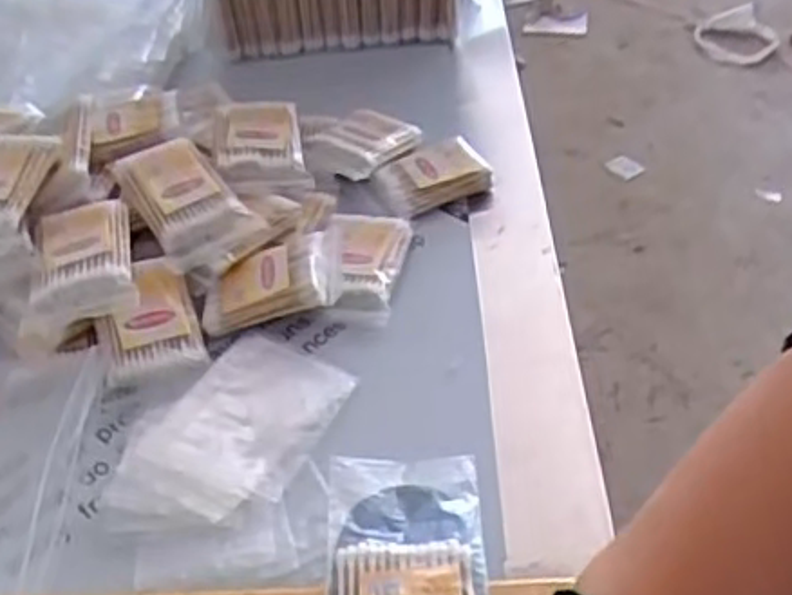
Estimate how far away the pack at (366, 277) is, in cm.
62.9
